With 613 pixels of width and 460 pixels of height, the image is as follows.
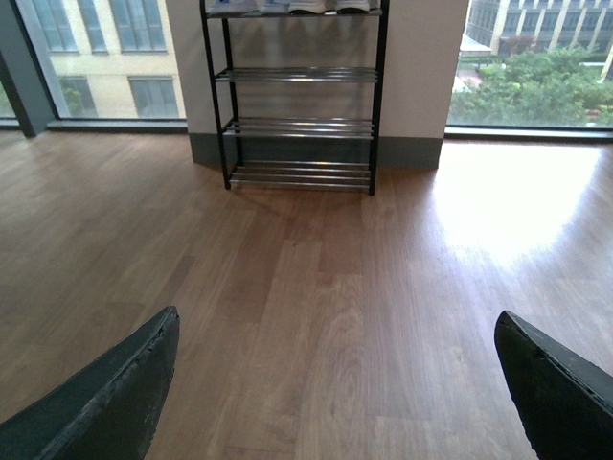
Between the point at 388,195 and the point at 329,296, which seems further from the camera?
the point at 388,195

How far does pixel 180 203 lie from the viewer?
1230mm

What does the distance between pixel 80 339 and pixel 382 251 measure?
2.352ft

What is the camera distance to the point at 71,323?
79.8 centimetres

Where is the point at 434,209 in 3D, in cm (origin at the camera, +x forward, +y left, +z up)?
(118.4, -39.6, 7.8)

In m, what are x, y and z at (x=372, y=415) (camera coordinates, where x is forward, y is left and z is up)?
(0.625, -0.107, -0.298)

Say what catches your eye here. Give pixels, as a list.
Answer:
- shoe rack (299, 126)
- wall pier (412, 67)

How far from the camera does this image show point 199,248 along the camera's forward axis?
3.357ft

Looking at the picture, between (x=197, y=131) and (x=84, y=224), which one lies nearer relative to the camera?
(x=84, y=224)

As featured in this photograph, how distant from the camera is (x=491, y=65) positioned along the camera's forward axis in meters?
1.518

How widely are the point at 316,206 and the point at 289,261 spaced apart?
289mm

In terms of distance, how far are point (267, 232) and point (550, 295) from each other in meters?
0.715

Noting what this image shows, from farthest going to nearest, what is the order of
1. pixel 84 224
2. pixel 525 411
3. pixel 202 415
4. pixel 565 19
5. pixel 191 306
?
pixel 565 19, pixel 84 224, pixel 191 306, pixel 202 415, pixel 525 411

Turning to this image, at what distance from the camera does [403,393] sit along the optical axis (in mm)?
657

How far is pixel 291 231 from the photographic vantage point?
42.79 inches

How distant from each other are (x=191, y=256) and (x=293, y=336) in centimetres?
38.8

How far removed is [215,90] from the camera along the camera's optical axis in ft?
3.998

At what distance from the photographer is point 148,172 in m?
1.416
